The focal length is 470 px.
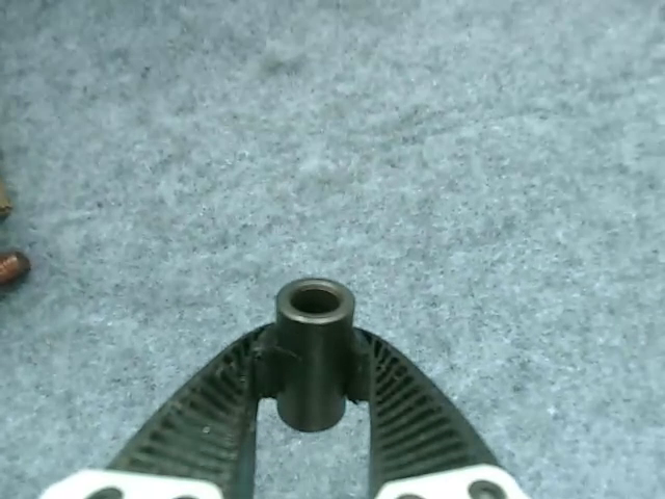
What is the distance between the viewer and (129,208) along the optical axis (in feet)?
0.574

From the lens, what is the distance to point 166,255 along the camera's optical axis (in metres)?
0.171

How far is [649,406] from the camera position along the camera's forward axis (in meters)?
0.155

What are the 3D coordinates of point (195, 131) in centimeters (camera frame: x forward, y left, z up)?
(17.7, 5.6, 4.5)

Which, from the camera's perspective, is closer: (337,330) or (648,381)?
(337,330)

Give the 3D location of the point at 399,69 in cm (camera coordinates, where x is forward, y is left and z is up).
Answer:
(17.5, -2.0, 6.7)

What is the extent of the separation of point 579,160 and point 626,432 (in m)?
0.093

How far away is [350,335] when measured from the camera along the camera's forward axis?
111 millimetres

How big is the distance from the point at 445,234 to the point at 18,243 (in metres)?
0.159

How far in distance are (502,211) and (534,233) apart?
0.043 feet

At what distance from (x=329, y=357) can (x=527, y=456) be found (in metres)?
0.090

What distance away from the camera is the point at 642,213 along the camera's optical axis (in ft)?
0.534

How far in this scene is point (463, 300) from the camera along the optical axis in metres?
0.163

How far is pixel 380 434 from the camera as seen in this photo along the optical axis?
0.090 metres

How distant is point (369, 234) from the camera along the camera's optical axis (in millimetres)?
168

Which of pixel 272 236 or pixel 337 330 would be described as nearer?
pixel 337 330
